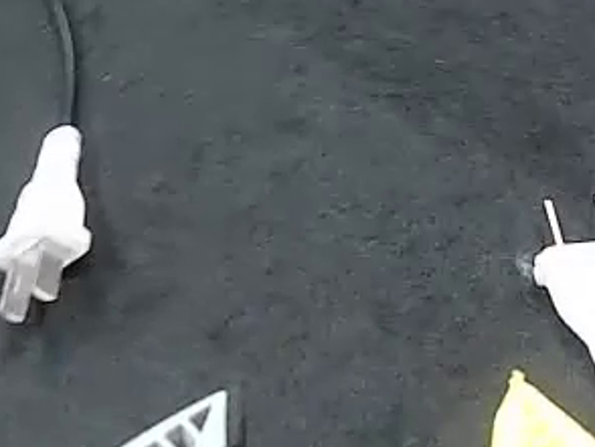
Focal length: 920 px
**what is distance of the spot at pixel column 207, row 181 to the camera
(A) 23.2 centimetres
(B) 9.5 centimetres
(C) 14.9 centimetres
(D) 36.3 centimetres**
A

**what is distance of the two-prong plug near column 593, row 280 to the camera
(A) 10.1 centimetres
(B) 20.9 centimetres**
B

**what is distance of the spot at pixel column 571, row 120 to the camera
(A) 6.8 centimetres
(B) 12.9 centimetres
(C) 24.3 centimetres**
C

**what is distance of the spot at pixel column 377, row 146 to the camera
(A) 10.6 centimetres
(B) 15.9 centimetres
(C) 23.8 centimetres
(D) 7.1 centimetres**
C

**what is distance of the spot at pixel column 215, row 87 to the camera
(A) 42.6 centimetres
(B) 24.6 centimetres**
B

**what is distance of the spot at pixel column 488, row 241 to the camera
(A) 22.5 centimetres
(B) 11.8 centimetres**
A

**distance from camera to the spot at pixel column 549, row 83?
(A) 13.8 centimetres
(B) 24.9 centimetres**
B

